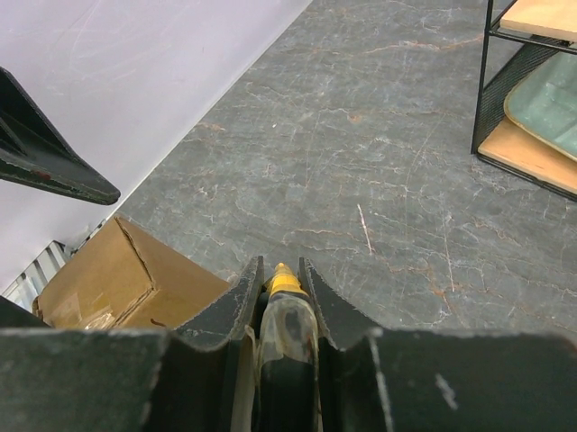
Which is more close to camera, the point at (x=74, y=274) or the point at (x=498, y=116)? point at (x=74, y=274)
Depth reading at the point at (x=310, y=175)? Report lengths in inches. 18.5
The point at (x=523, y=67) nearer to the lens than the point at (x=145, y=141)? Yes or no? Yes
